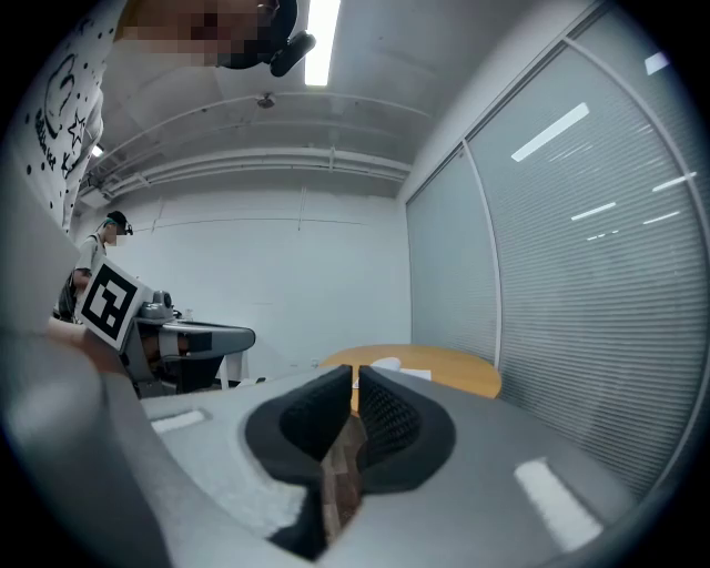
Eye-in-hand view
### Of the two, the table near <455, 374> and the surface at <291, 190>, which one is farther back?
The surface at <291, 190>.

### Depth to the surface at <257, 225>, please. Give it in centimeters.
Roughly 202.0 centimeters.

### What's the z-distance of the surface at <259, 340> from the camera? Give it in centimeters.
Roughly 183.0 centimeters.

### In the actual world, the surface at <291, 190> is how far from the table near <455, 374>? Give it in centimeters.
Roughly 275.7 centimeters.

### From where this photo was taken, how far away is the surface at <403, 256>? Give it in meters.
Roughly 2.166 meters.

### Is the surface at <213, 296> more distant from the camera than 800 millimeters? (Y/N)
Y.

